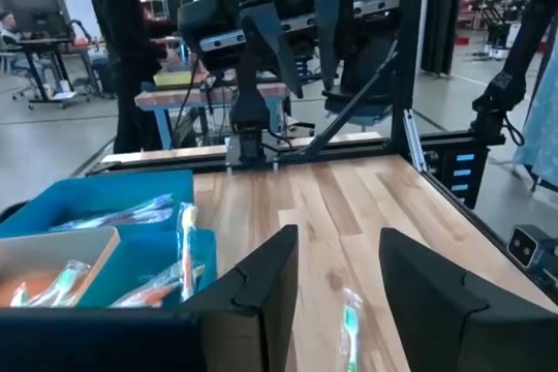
### Where is the green toothbrush located at (350, 319) vertically relative to where my hand is pointing, in the wrist camera image? Report lengths in mm. Leave out the unit. Positive means up.
-219

### For this image, determine the depth of the green toothbrush located at (350, 319). Report lengths in mm. Leave out the unit.
386

### To grab the green toothbrush located at (350, 319), do I steer left or right?
right

